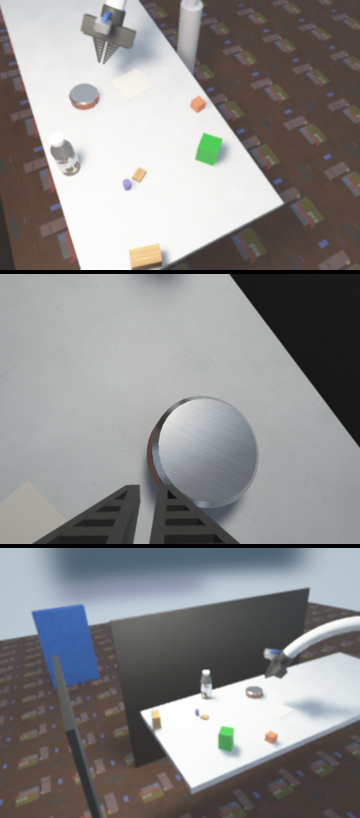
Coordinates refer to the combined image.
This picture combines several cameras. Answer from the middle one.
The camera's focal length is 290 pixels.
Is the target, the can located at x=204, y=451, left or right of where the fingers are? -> Right.
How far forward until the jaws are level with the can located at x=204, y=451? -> 10.5 cm.
